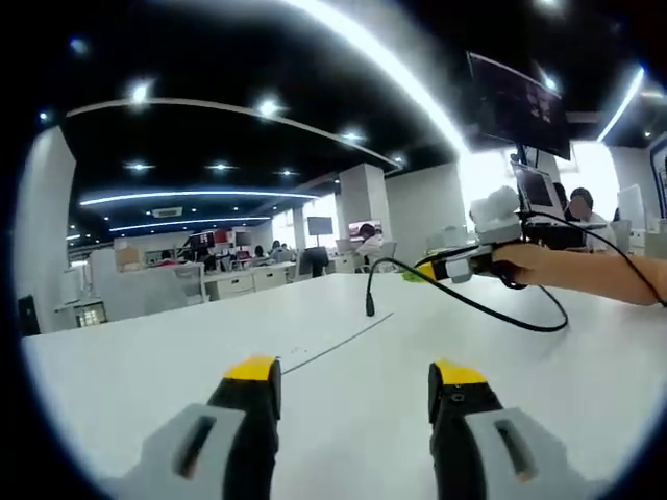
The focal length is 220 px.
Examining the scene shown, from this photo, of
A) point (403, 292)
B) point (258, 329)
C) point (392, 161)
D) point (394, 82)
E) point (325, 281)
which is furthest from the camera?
point (392, 161)

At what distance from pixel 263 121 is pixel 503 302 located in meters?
3.571

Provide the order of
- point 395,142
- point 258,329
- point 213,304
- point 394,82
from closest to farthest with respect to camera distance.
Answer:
point 258,329
point 213,304
point 394,82
point 395,142

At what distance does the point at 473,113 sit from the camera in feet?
8.129

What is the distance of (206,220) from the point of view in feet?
17.508

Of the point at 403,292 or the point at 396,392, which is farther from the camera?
the point at 403,292

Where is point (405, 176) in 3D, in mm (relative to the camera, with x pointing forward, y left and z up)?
(5373, -1485, 2093)

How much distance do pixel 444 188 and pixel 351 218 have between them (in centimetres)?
233.4

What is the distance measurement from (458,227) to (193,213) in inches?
250.01

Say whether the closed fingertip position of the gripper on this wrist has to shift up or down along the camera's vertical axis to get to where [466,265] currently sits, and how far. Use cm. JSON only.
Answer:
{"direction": "up", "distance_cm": 3.9}

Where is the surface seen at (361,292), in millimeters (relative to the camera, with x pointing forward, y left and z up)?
(643, -35, -105)

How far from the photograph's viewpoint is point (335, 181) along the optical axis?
5657 millimetres

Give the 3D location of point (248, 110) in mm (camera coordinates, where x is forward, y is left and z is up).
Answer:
(2028, 1217, 1762)

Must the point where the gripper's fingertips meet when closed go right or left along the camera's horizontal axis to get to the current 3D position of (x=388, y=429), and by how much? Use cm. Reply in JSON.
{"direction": "right", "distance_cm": 3.3}

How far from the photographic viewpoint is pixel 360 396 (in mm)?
180

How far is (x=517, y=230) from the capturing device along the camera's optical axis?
230mm

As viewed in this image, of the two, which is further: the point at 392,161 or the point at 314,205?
the point at 314,205

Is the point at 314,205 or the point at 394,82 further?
the point at 314,205

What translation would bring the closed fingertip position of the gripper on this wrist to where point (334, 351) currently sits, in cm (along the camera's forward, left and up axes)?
(16.0, 1.8, -8.1)

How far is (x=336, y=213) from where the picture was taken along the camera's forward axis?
607.9 cm

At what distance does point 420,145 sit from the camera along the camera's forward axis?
12.675ft

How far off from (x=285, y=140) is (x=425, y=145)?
8.997 feet

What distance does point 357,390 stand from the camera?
19.1 cm

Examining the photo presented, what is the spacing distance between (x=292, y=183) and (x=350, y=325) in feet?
18.475

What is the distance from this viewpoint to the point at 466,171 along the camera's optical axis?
13.553 ft

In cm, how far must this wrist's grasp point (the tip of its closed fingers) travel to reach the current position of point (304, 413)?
10.3

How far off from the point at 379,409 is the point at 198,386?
209 mm
